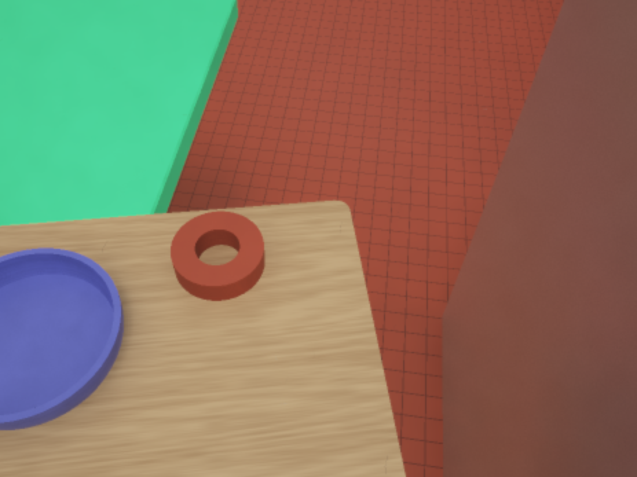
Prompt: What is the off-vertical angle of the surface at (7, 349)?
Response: About 90°.

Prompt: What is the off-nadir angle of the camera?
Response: About 38°.

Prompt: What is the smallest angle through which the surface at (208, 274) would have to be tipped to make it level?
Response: About 0°.

